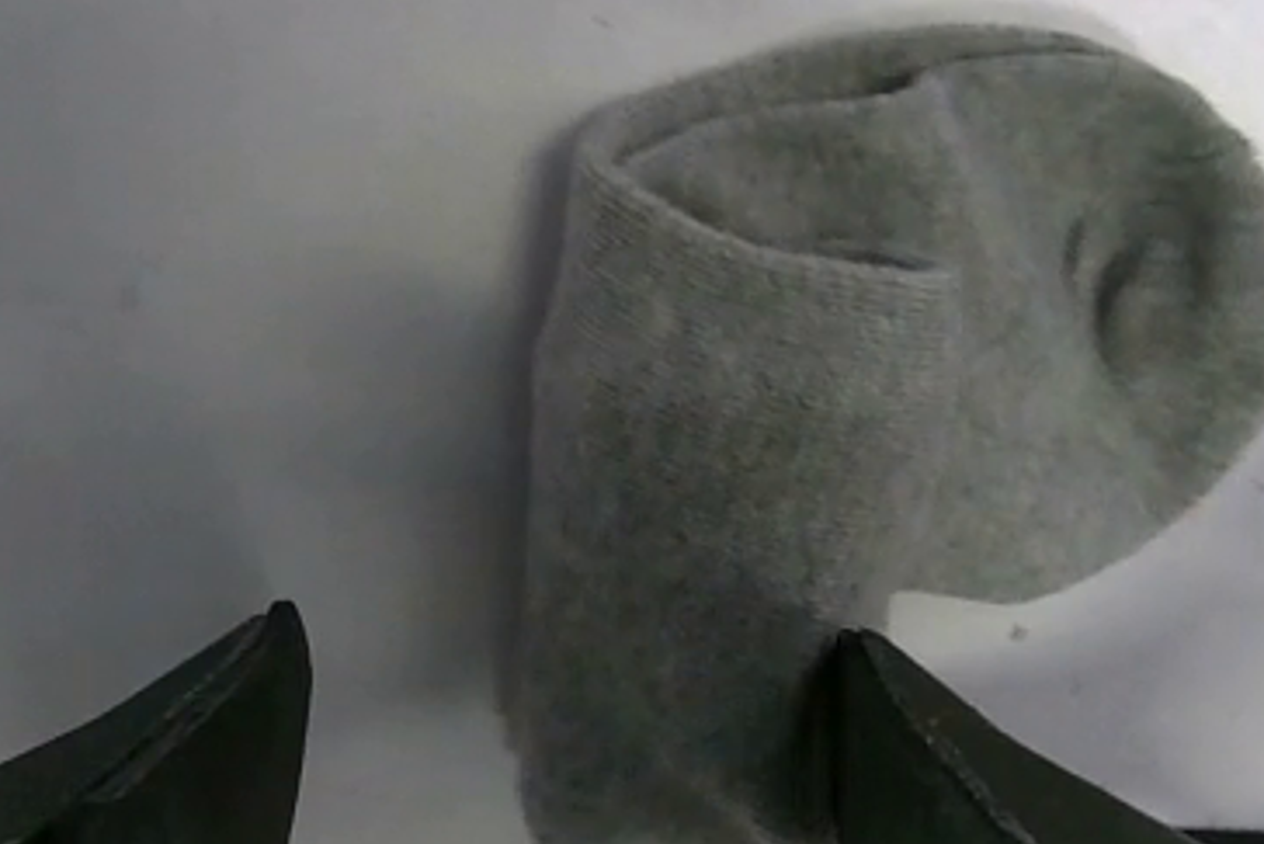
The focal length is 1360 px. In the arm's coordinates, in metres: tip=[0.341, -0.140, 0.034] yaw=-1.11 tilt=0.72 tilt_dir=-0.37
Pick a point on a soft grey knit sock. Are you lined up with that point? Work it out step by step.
Soft grey knit sock: pixel (925, 310)
Spot straight below the gripper: (556, 641)
Offset right in the image ≈ 0.037 m
Offset up in the image ≈ 0.036 m
Image right, in the arm's axes = (cos(yaw), sin(yaw)) = (cos(-1.11), sin(-1.11)) = (0.445, -0.896)
Image up, in the arm's axes = (-sin(yaw), cos(yaw)) = (0.896, 0.445)
Move = offset right × image right + offset up × image up = 0.037 × (0.445, -0.896) + 0.036 × (0.896, 0.445) = (0.049, -0.017) m
New position = tip + move = (0.341, -0.140) + (0.049, -0.017) = (0.390, -0.157) m
Length of the move = √(0.049² + (-0.017)²) = 0.052 m
Lined up (within 0.02 m)? 0.052 ≥ 0.02, so no
